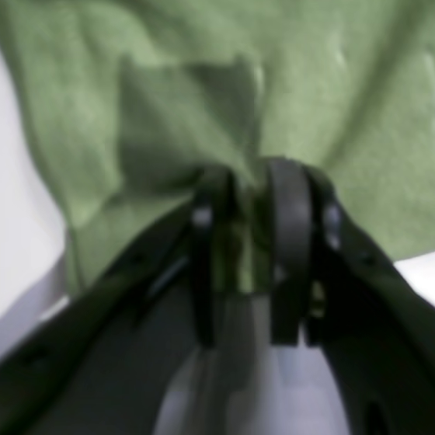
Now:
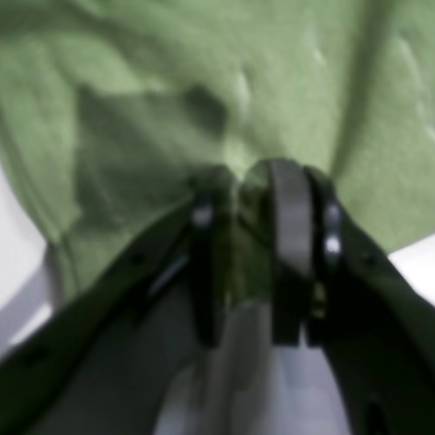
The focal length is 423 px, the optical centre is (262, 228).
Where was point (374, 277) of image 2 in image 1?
on the gripper
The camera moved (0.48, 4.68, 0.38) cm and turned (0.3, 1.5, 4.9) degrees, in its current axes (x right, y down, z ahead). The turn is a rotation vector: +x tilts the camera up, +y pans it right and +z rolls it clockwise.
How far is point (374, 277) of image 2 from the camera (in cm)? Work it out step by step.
Match in image 1: it moves with the camera, so can't triangulate
Depth by eye: about 7.8 cm
